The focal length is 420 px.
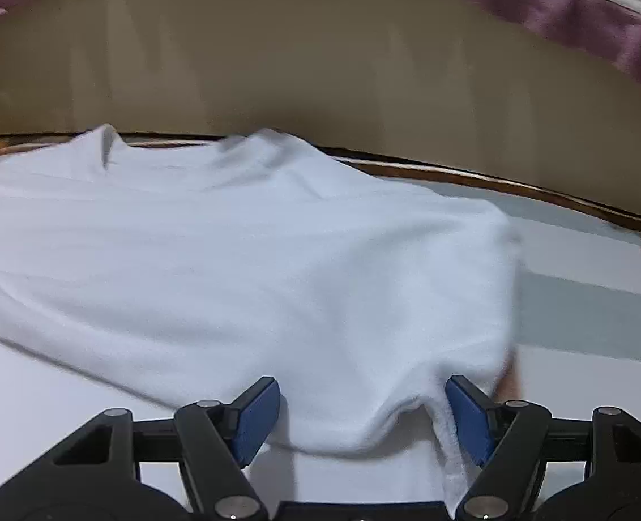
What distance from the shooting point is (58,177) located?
30.4cm

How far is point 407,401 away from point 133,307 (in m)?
0.130

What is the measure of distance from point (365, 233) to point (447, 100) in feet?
0.540

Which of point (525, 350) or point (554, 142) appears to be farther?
point (554, 142)

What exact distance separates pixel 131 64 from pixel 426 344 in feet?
1.260

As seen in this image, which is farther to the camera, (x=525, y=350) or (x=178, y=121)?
(x=178, y=121)

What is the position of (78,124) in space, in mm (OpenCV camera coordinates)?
(-289, -164, 424)

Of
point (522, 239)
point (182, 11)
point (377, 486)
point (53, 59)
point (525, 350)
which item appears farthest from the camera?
point (53, 59)

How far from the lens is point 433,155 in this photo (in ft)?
1.122

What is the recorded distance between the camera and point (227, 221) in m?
0.231

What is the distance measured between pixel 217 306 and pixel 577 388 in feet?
0.584

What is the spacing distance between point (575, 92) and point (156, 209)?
316mm

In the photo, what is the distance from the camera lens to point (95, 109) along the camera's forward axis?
40.5cm

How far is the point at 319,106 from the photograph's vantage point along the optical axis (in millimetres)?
344

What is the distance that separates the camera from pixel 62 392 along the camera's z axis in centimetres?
16.6

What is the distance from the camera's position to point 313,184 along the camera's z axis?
0.952 ft

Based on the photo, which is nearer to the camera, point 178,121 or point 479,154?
point 479,154

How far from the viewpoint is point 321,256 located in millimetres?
207

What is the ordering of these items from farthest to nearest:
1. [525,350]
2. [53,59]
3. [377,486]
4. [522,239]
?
[53,59] > [522,239] > [525,350] > [377,486]

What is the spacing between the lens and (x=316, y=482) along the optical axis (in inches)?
5.66

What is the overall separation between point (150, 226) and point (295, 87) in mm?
176

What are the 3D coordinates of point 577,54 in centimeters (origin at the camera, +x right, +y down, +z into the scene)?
(19.0, -16.2, 25.0)

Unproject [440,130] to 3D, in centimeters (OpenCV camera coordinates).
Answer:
(9.7, -10.9, 32.7)
